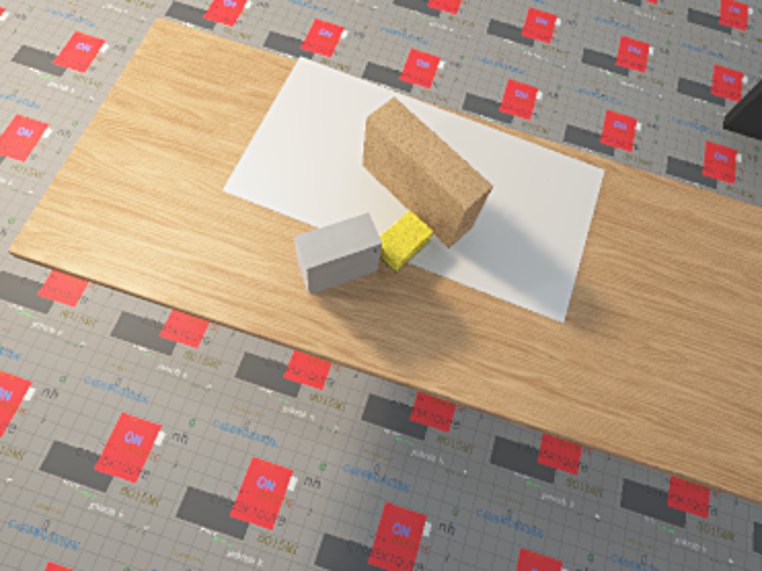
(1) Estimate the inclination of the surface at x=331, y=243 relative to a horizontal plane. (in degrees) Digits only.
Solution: 0
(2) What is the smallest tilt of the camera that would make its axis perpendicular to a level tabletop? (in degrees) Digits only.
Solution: 20
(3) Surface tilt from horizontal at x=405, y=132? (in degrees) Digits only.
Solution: 1
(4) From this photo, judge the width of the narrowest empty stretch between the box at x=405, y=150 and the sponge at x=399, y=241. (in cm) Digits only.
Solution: 1.3
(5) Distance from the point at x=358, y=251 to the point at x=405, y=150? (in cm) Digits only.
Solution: 18.5
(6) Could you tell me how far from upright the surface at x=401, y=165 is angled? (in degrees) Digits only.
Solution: 1
